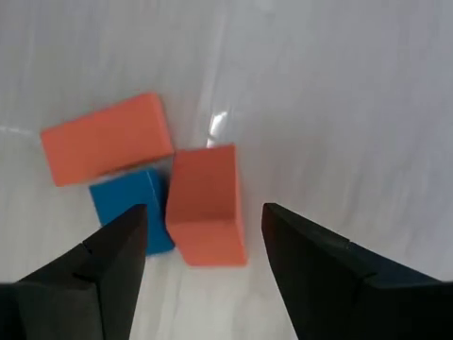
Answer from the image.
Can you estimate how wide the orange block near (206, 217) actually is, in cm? 2.9 cm
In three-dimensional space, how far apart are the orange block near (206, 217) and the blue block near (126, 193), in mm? 36 mm
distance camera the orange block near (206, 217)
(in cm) 11.6 cm
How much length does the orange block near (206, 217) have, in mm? 52 mm
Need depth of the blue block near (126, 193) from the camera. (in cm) 13.0 cm
